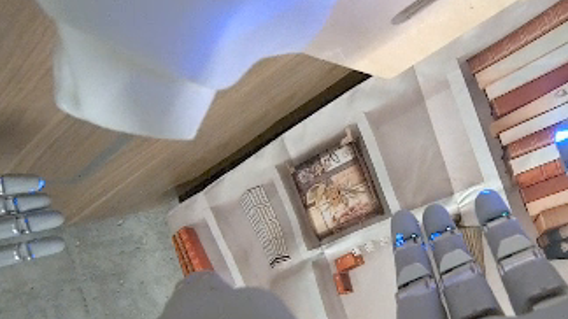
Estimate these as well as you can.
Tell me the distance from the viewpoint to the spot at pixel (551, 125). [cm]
I'd say 39.5cm.

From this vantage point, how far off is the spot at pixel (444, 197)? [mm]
It's roughly 481mm from the lens.

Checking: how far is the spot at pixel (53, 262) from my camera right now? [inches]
I'd estimate 32.3in.

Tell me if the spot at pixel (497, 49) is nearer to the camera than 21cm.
nope

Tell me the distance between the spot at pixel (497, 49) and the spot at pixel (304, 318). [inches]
Around 19.1in.

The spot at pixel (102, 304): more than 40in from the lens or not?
nope

